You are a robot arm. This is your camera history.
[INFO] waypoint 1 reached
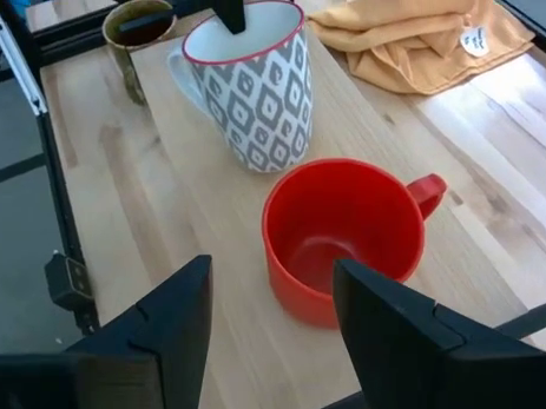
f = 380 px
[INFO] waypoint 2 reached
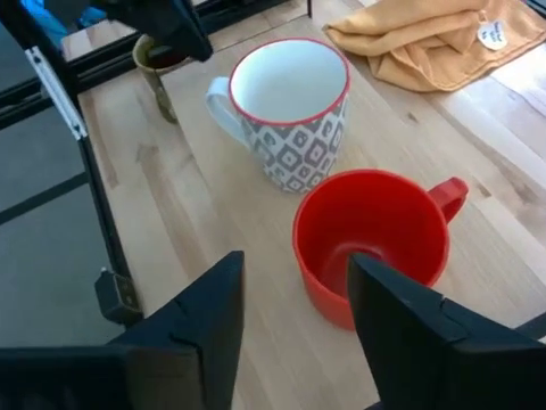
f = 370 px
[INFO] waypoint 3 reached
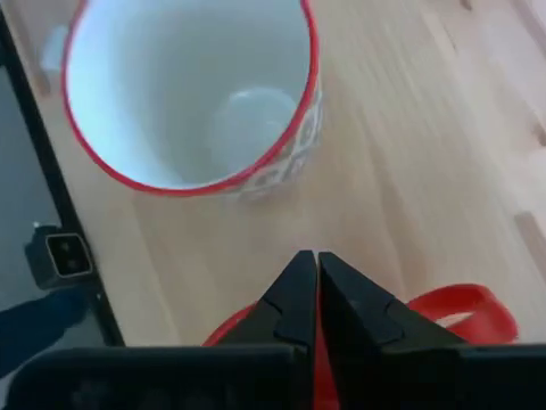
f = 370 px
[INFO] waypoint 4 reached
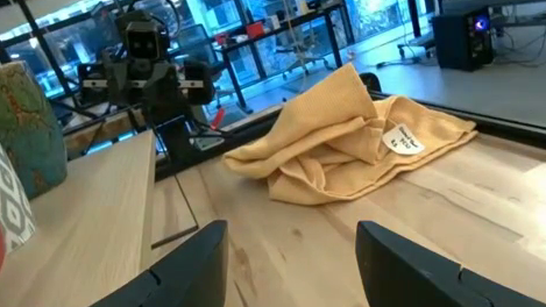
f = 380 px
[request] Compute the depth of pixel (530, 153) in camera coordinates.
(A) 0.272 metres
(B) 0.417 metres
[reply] B
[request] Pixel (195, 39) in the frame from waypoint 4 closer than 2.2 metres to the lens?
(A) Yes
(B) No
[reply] B
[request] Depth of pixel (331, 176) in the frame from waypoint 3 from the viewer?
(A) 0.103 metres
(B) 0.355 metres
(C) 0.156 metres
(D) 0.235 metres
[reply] B
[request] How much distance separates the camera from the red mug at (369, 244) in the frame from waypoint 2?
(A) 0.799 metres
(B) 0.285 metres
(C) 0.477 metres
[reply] B
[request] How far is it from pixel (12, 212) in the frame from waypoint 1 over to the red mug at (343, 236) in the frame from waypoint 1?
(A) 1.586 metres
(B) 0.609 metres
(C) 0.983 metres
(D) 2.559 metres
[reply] A
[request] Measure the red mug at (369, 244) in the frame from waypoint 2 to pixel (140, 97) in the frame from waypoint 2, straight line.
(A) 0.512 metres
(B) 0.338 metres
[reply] A
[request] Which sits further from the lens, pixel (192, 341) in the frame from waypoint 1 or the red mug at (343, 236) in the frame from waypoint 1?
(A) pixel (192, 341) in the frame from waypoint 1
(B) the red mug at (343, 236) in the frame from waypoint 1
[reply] B
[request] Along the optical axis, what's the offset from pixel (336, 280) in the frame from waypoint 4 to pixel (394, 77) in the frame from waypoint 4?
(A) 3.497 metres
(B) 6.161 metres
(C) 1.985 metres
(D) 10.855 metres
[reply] A
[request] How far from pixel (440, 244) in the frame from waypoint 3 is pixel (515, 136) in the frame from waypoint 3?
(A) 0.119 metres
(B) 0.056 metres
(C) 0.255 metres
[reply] A
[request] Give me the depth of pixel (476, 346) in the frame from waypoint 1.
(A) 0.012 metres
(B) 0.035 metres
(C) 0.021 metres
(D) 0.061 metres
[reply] D
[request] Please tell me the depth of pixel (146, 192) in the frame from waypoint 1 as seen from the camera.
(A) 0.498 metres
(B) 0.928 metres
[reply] A
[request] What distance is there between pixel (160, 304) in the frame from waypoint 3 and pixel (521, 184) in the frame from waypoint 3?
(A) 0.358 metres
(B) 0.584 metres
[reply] A
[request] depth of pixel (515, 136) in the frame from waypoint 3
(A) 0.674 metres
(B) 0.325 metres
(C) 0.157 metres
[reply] B
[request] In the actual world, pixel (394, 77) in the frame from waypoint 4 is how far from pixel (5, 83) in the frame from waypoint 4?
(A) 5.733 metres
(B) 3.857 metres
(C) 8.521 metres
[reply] B
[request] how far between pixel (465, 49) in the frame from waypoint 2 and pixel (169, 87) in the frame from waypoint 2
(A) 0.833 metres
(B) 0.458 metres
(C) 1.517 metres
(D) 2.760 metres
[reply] B
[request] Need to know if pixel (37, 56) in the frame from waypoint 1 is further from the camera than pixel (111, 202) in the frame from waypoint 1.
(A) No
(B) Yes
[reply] B
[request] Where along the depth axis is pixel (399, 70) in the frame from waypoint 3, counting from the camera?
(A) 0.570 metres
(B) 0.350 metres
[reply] B
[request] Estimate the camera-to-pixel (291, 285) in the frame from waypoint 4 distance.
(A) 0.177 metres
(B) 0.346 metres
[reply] B
